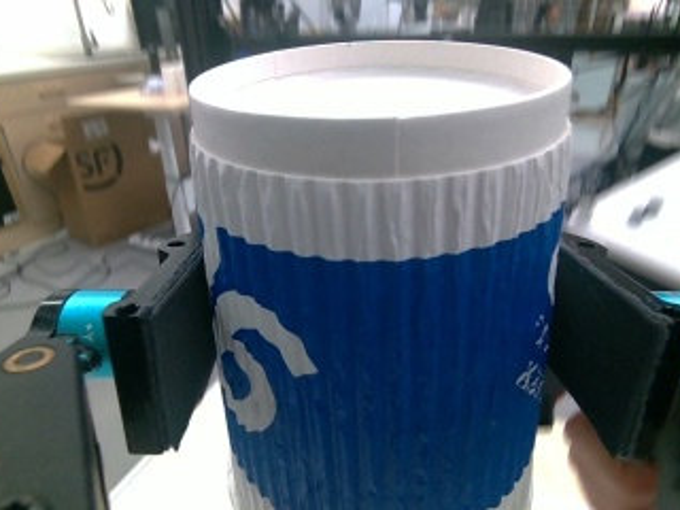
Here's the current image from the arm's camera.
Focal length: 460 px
<question>Which is nearest the camera out of the point at (364, 228) and the point at (20, 239)?</question>
<answer>point at (364, 228)</answer>
<question>Distance to the point at (137, 143) exceeds distance to the blue-banded top cup located at (383, 319) by how much in mm? Number only.</question>
<answer>2231</answer>
